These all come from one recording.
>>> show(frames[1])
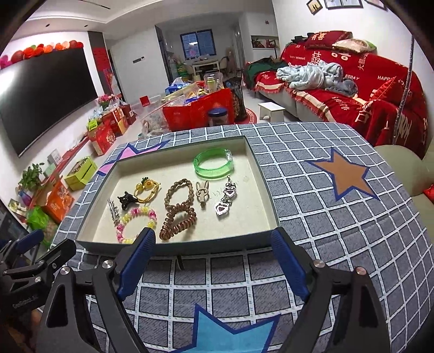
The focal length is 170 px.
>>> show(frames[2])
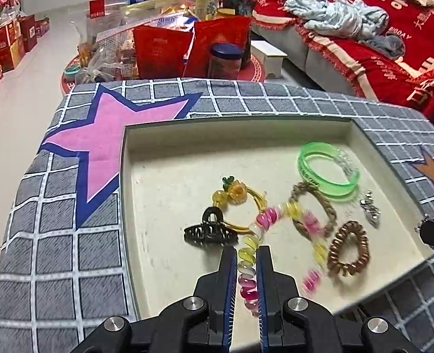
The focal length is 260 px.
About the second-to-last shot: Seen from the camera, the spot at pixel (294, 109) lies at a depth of 1.34 meters.
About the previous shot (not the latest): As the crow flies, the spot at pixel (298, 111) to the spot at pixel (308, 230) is 1.50 meters.
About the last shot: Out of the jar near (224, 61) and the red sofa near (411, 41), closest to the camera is the jar.
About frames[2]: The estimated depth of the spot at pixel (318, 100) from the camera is 0.40 meters.
